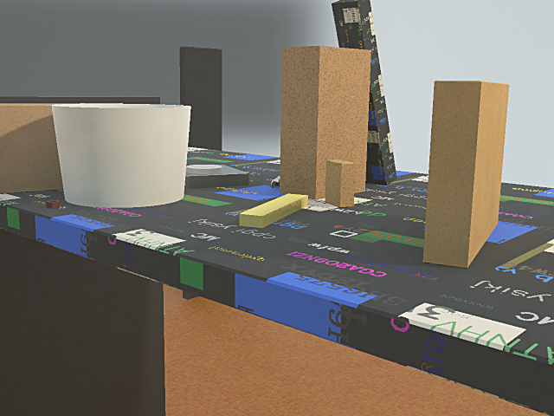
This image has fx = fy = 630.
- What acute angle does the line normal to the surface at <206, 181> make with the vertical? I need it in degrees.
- About 90 deg
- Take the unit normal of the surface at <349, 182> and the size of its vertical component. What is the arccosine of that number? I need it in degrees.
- About 90 deg
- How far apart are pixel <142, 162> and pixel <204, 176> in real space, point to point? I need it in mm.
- About 155 mm
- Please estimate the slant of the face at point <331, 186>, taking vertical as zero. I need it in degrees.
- About 0 deg
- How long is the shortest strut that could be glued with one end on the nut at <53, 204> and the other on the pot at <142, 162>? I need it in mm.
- About 18 mm
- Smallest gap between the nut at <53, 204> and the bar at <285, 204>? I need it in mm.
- About 212 mm
